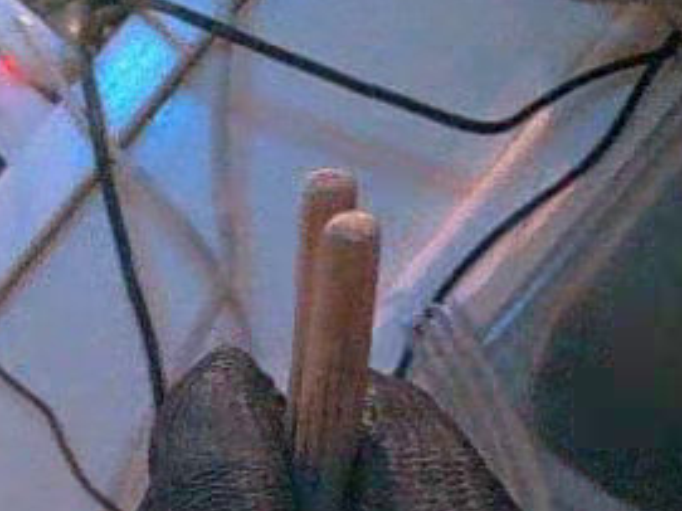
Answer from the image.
farthest of the spot at pixel (358, 366) and the spot at pixel (416, 333): spot at pixel (416, 333)
the spot at pixel (353, 260) distance to camera (cm): 7.6
proximity winner the spot at pixel (617, 263) vs the spot at pixel (328, 242): spot at pixel (328, 242)
measured depth of the spot at pixel (174, 265) (cm): 53.5
